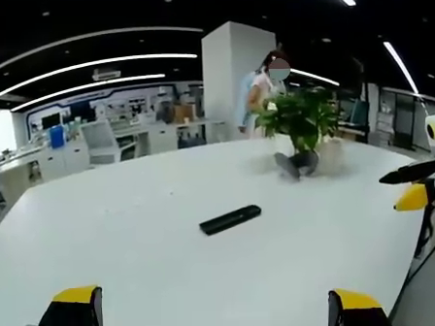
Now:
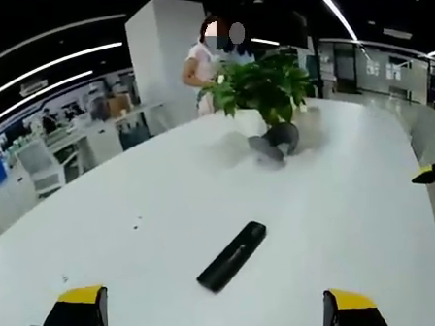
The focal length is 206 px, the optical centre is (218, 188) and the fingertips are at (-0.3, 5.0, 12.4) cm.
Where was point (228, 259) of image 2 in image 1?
[226, 220]
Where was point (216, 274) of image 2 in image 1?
[213, 226]
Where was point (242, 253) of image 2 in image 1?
[237, 219]
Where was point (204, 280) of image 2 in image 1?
[203, 226]
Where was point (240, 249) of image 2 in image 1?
[237, 217]
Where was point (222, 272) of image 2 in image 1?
[218, 225]
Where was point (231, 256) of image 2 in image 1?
[229, 218]
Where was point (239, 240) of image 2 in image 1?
[240, 212]
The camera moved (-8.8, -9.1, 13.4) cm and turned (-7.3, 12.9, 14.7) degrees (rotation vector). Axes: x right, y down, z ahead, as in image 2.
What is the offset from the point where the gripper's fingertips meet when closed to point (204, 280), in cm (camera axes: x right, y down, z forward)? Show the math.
Match in image 1: (203, 226)
Lens distortion: too large to triangulate
Depth by eye ≈ 27.9 cm
Right of the camera ≈ -2.1 cm
Down from the camera ≈ 13.5 cm
From the fingertips = (right, down, depth) - fingertips = (-2.1, 13.5, 27.9) - (-0.3, 5.0, 12.4) = (-1.8, 8.5, 15.5) cm
Between the fingers? no
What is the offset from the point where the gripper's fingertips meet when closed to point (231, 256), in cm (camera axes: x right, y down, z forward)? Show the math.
Match in image 1: (229, 218)
Lens distortion: small
Without the rotation = (229, 218) rotated by (7.3, -12.9, -14.7) degrees = (187, 194)
Shift in y = 194 - 256 = -62 px
Pixels from centre = 194 - 188 = 6 px
Depth = (focal length · move down - pixels from centre · move ahead) / shift = (206 · (-9.1) - 6 · 13.4) / (-62) = (-1874.6 - 80.4) / (-62) = -1955 / (-62) = 31.5 cm
Right of the camera ≈ 2.0 cm
Down from the camera ≈ 10.9 cm
From the fingertips = (right, down, depth) - fingertips = (2.0, 10.9, 31.5) - (-0.3, 5.0, 12.4) = (2.3, 5.9, 19.1) cm
Between the fingers? no
